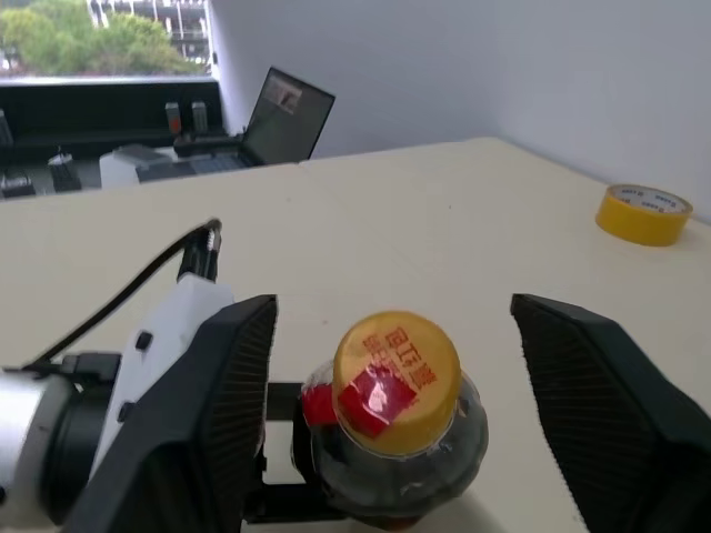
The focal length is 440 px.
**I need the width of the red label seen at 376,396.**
roughly 1.6 cm

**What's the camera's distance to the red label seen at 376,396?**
roughly 10.2 cm

